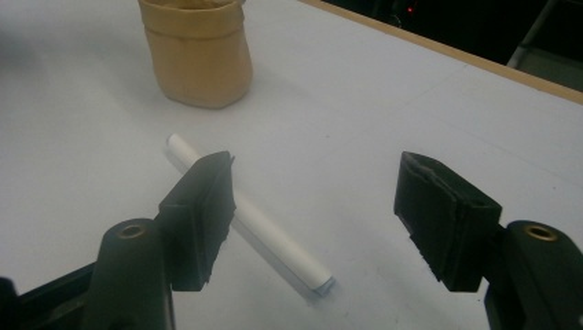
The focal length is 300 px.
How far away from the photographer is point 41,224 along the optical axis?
162 mm

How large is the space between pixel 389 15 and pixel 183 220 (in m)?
2.061

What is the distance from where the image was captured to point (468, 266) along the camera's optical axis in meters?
0.072

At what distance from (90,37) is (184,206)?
1.246ft

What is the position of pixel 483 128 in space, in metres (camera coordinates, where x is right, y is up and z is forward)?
(0.171, 0.032, 0.265)

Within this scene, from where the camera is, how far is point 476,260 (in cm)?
7.1

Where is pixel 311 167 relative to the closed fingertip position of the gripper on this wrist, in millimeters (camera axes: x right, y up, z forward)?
(6, 5, 99)

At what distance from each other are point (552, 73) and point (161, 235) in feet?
5.891

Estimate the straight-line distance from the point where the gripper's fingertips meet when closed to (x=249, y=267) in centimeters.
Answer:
6.8

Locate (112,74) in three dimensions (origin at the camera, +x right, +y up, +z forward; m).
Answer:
(-0.172, 0.086, 0.285)

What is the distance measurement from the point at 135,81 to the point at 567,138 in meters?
0.395

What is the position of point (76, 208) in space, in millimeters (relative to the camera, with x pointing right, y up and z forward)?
(-123, -25, 171)

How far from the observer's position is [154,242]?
6.4 centimetres

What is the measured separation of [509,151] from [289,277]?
21.3 centimetres

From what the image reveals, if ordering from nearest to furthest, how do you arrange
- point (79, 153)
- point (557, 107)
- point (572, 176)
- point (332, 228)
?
1. point (332, 228)
2. point (79, 153)
3. point (572, 176)
4. point (557, 107)

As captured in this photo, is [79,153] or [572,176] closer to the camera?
[79,153]

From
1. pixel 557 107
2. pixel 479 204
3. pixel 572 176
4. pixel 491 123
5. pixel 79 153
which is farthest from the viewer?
pixel 557 107

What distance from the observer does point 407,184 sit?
9.2 centimetres

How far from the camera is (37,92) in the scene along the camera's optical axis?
10.01 inches

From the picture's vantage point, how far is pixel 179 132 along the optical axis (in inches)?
8.98

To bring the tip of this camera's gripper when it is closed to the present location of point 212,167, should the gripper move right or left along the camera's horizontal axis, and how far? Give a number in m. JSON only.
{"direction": "left", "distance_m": 0.032}

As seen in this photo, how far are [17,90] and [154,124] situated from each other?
133mm

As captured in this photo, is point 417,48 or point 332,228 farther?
point 417,48

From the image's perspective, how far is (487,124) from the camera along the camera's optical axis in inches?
10.64

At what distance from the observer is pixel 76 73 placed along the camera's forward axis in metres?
0.282

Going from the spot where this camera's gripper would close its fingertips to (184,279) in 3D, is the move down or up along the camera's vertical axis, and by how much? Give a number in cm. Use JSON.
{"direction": "down", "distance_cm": 2.1}
